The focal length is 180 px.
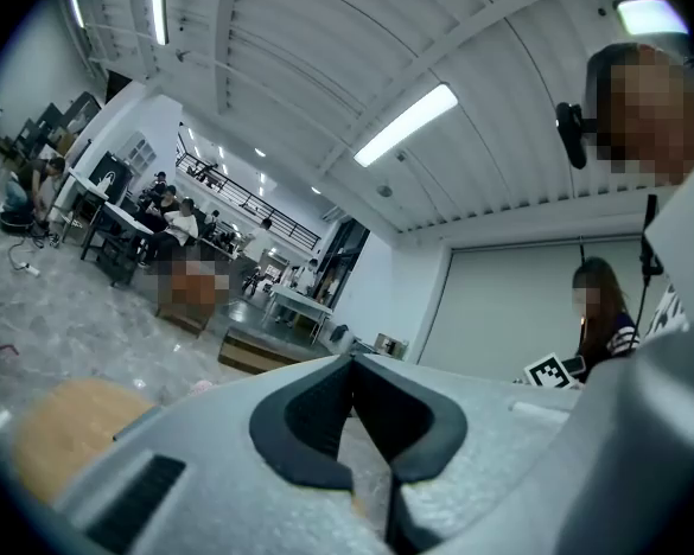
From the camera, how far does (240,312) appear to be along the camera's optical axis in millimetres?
2829

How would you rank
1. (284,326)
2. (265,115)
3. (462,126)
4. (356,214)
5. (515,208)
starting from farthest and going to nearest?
(284,326) → (356,214) → (265,115) → (515,208) → (462,126)

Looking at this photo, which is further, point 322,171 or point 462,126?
point 322,171

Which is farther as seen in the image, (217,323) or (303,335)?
(303,335)

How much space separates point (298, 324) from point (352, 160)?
3572 mm

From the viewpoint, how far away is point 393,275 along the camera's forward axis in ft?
10.508

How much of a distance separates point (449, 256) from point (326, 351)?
8.790ft

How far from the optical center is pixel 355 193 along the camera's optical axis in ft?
9.523

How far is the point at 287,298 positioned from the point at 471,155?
11.815 ft

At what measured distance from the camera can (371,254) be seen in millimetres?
4143

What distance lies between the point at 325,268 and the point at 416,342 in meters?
3.715

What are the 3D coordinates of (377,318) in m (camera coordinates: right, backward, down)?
(0.522, -3.000, 0.702)

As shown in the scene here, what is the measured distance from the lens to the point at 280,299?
3392 mm

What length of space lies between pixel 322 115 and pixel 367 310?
10.187ft

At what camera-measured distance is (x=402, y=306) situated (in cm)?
268.1

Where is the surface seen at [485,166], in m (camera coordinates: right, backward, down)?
(1.456, -1.382, -1.146)

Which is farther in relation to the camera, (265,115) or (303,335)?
(303,335)

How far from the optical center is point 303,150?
7.573ft

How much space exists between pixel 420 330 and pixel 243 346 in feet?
7.525

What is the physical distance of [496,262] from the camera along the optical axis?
6.452 feet

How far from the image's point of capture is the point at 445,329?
7.193 ft

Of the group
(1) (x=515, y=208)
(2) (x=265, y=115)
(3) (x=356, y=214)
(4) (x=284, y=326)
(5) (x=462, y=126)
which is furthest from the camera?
(4) (x=284, y=326)

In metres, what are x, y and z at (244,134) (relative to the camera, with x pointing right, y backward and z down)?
(-1.561, -2.021, -2.126)
